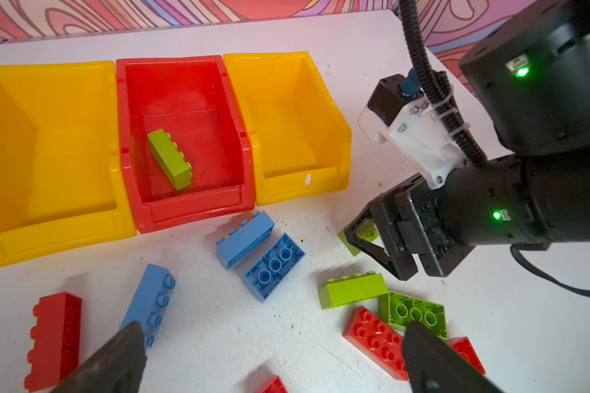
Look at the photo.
Q: Suppose the image is mirrored across its horizontal midline. Is the lime green lego at (x=177, y=168) then right or left of centre?
A: left
Q: Which vertical line of a 3x3 composition grid lies farther from the yellow bin at (x=34, y=194): left or right?
A: right
Q: Sorting the red lego at (x=55, y=333) and the light blue lego at (x=148, y=305) by pixel x in descending order, which comes first, the red lego at (x=55, y=333) or the light blue lego at (x=148, y=305)?
A: the light blue lego
Q: To move the red lego at (x=55, y=333) toward the middle of the image, do I slide it left or right?
A: right
Q: Assuming x increases rightward, does the light blue lego at (x=148, y=305) have a larger x-coordinate than the image's centre pixel?
A: no
Q: Sorting the red lego at (x=55, y=333) and the lime green lego at (x=177, y=168) by pixel row counted from the top, smallest first, which ends up first in the list: the lime green lego at (x=177, y=168) or the red lego at (x=55, y=333)?
A: the lime green lego
